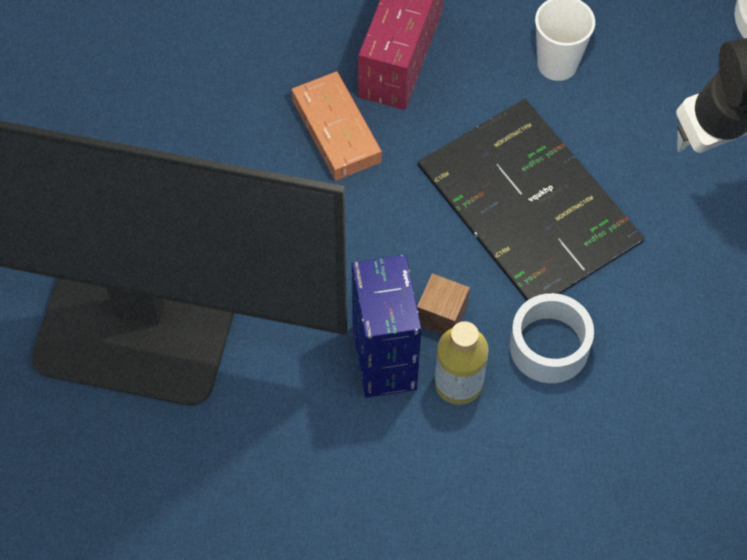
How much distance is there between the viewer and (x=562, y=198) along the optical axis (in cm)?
211.5

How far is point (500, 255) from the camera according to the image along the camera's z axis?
6.817ft

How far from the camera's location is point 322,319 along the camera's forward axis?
6.221ft

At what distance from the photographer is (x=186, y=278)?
6.169 feet

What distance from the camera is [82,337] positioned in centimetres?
202.4

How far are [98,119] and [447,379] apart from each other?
1.928ft

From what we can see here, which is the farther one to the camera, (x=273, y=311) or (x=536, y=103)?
(x=536, y=103)

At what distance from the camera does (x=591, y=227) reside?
6.877ft

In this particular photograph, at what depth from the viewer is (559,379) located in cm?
200.4

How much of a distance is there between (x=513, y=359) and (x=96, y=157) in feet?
1.962

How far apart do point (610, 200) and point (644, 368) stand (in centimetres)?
22.7

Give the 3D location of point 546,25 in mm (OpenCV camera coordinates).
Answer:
(222, -327, 2182)

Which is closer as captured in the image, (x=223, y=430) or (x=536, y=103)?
(x=223, y=430)

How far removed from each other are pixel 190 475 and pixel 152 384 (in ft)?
0.396

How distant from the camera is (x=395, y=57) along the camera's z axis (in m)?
2.107

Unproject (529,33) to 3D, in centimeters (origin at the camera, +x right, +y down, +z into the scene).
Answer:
(20.6, -32.5, 224.2)

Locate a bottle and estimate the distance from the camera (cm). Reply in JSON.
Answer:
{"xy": [461, 364], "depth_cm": 191.0}

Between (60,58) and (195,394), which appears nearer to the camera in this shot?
(195,394)
